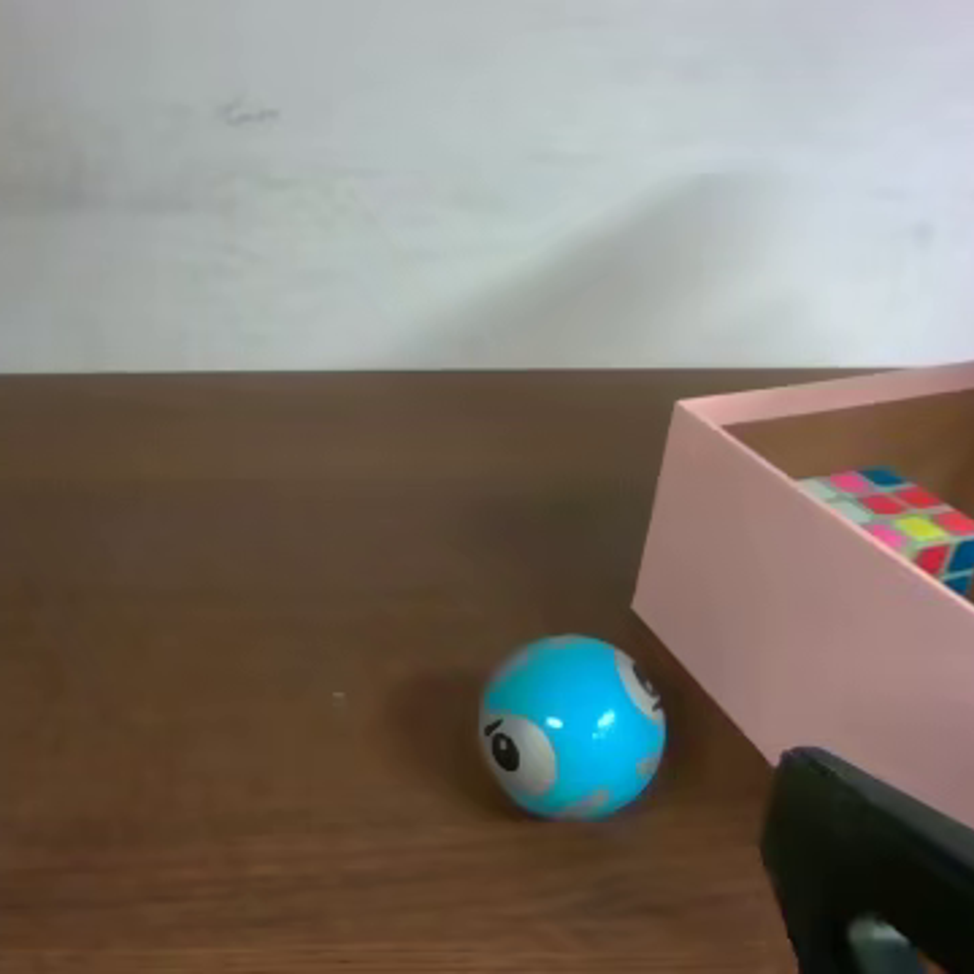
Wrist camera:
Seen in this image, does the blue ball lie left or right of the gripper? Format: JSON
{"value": "right"}
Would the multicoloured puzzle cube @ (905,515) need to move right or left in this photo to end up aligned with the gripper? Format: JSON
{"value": "left"}
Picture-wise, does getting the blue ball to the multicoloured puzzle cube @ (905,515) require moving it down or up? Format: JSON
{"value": "up"}
